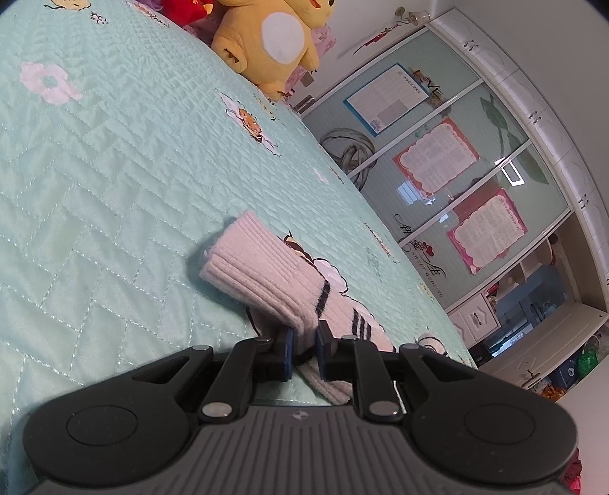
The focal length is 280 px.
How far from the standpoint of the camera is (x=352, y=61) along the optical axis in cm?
185.3

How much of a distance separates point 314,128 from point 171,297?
94.13 inches

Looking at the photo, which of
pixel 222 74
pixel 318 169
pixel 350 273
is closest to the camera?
pixel 350 273

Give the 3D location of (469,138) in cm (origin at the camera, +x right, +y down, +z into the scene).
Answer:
(135.7, -95.4, 182.6)

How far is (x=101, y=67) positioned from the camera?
0.142 metres

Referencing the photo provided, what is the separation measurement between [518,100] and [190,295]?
8.934ft

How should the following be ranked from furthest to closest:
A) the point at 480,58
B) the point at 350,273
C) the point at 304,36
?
the point at 480,58 > the point at 304,36 > the point at 350,273

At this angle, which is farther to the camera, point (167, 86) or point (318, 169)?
point (318, 169)

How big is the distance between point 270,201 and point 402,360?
0.206m

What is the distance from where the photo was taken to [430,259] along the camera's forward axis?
6.788 feet

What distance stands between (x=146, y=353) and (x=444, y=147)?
7.768ft

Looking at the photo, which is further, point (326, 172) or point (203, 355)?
point (326, 172)

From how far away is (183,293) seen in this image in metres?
0.111

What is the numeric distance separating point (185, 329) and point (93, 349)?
0.040 metres

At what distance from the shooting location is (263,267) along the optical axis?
0.449ft

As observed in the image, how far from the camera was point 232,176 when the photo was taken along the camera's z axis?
9.03 inches

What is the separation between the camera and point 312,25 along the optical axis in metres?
0.862

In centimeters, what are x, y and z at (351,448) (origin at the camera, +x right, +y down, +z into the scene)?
(1.1, 4.1, 5.0)

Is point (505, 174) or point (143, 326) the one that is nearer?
point (143, 326)

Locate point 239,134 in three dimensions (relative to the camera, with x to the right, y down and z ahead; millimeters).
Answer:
(-75, -152, 323)

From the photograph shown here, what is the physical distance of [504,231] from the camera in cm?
182.2

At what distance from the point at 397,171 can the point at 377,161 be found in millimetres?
184

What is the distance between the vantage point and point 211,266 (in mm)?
122
